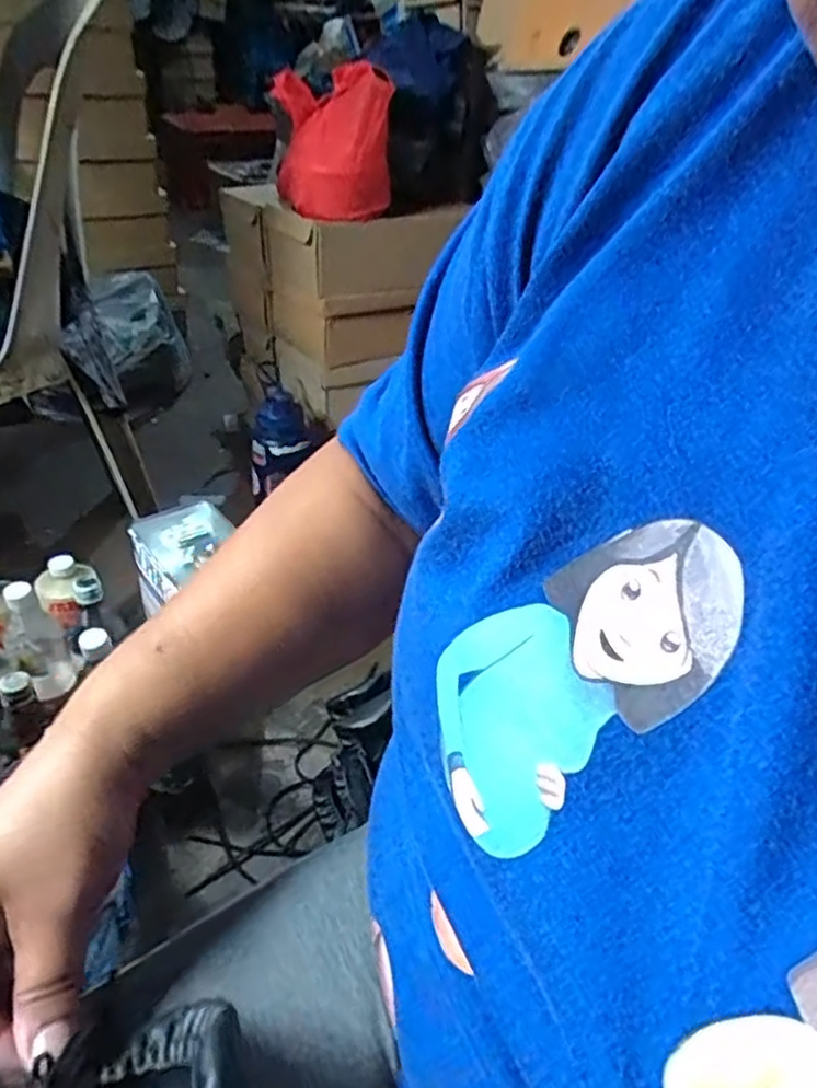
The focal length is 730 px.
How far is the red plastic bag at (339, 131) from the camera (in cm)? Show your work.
Endpoints: (348, 62), (348, 222)
Physical span: about 22.5 cm
Apparent span = 222 - 62 = 160 px
Distance from the camera = focal length * physical span / apparent span = 730 * 22.5 / 160 = 102.7 cm
